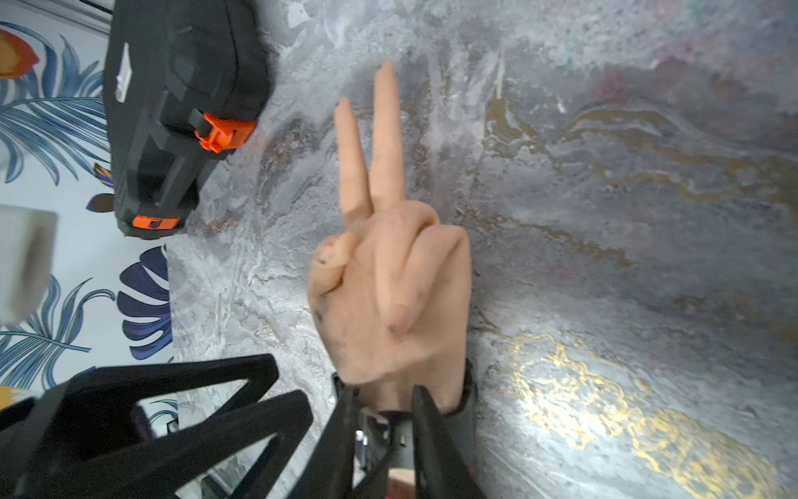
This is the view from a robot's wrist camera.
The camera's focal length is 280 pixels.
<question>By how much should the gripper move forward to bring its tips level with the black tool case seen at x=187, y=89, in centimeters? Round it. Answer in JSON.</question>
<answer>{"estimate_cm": 20}</answer>
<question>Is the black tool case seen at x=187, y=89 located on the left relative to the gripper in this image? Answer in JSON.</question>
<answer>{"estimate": true}</answer>
